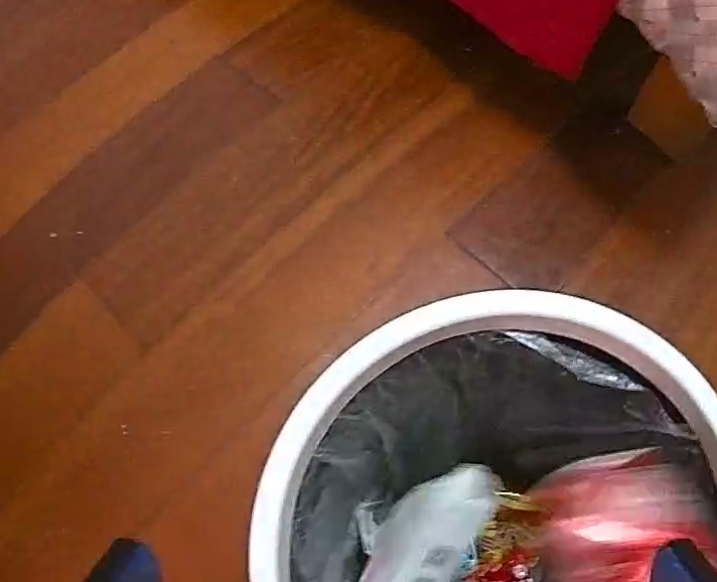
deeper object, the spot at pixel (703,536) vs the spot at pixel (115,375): the spot at pixel (115,375)
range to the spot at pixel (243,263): 0.584 m
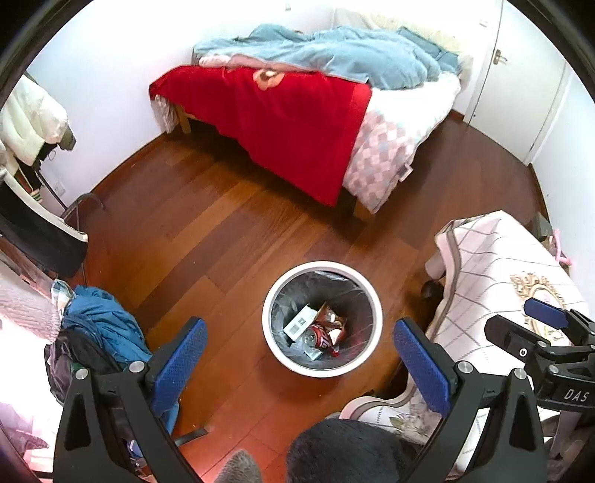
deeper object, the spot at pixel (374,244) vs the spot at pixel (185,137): the spot at pixel (185,137)
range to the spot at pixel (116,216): 0.912 m
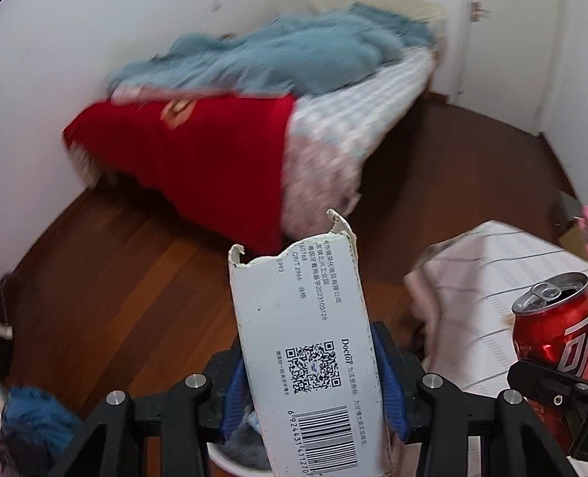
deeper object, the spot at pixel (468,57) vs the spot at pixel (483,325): the spot at pixel (468,57)
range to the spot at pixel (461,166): 1.273 m
